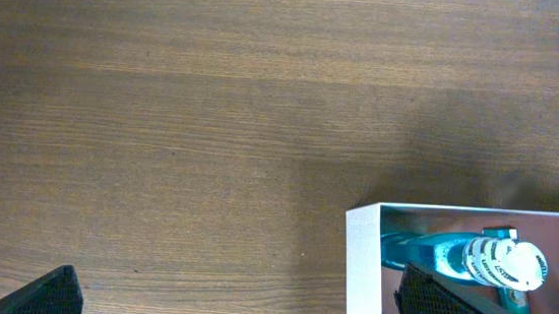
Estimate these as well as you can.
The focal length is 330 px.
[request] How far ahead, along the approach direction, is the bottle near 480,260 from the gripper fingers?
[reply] 0.102 metres
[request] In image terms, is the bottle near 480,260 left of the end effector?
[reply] no
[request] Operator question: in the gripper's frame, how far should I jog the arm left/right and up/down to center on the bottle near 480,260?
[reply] 0.163 metres to the right, 0.085 metres down
